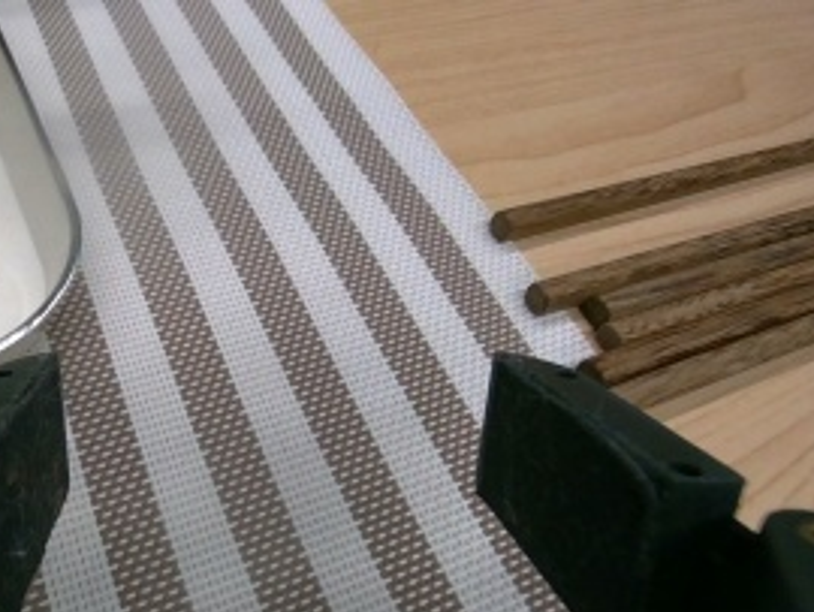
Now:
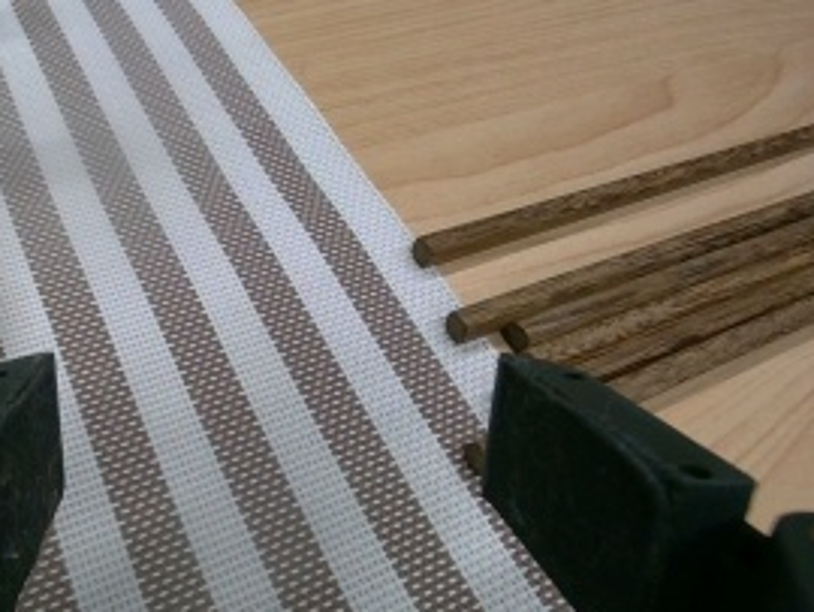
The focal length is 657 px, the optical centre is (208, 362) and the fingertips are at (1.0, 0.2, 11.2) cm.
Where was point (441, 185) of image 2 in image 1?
[516, 164]
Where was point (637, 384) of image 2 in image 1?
[719, 361]
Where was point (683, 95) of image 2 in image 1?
[756, 88]
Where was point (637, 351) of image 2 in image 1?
[719, 329]
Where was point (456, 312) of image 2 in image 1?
[536, 284]
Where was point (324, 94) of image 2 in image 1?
[398, 73]
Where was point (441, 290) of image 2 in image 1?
[520, 264]
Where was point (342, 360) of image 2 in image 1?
[423, 327]
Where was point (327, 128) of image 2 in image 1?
[402, 105]
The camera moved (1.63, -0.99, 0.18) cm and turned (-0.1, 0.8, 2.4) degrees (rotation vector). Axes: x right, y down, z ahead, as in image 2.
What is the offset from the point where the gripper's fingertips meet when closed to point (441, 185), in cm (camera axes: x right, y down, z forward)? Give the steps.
Match in image 1: (516, 164)
Lens distortion: small
Corrected for the turn = (516, 164) rotated by (0.1, -0.8, -2.4) degrees = (497, 152)
Parallax in x = 497 - 441 = 56 px
Pixels from centre = 497 - 208 = 289 px
Depth = (focal length * move right - pixels from centre * move ahead) / parallax = (657 * 1.63 - 289 * 0.18) / 56 = (1070.91 - 52.02) / 56 = 1018.89 / 56 = 18.2 cm
Right of the camera = (x - centre x) * depth / focal length = (441 - 208) * 18.2 / 657 = 6.5 cm
Down from the camera = (y - centre y) * depth / focal length = (185 - 362) * 18.2 / 657 = -4.9 cm
From the fingertips = (right, down, depth) - fingertips = (6.5, -4.9, 18.2) - (1.0, 0.2, 11.2) = (5.5, -5.1, 7.0) cm
Between the fingers? no
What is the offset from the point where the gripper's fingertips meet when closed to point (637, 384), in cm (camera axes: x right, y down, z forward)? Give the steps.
Match in image 1: (719, 361)
Lens distortion: small
Corrected for the turn = (719, 361) rotated by (0.1, -0.8, -2.4) degrees = (704, 339)
Parallax in x = 704 - 637 = 67 px
Pixels from centre = 704 - 208 = 496 px
Depth = (focal length * move right - pixels from centre * move ahead) / parallax = (657 * 1.63 - 496 * 0.18) / 67 = (1070.91 - 89.28) / 67 = 981.63 / 67 = 14.7 cm
Right of the camera = (x - centre x) * depth / focal length = (637 - 208) * 14.7 / 657 = 9.6 cm
Down from the camera = (y - centre y) * depth / focal length = (384 - 362) * 14.7 / 657 = 0.5 cm
From the fingertips = (right, down, depth) - fingertips = (9.6, 0.5, 14.7) - (1.0, 0.2, 11.2) = (8.6, 0.3, 3.5) cm
Between the fingers? no
